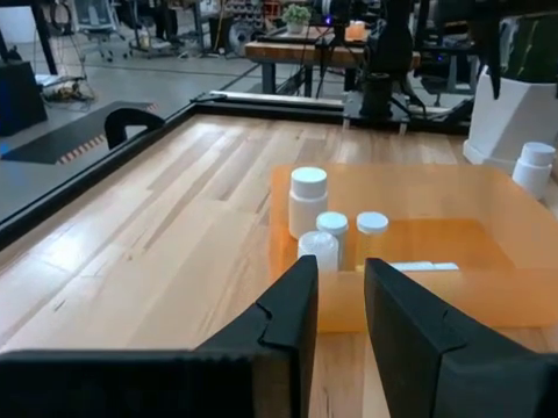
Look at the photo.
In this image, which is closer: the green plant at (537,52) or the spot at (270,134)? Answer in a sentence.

The green plant at (537,52) sits closer.

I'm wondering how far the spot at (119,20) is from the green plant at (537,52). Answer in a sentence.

That's roughly 207.8 inches.

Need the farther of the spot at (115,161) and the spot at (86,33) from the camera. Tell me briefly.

Looks like the spot at (86,33).

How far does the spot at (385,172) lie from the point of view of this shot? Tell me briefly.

Maybe 16.4 inches.

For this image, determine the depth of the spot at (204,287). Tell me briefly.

About 13.5 inches from the camera.

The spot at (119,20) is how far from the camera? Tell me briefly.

Approximately 186.8 inches.

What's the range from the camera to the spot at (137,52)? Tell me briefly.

Roughly 193.6 inches from the viewpoint.

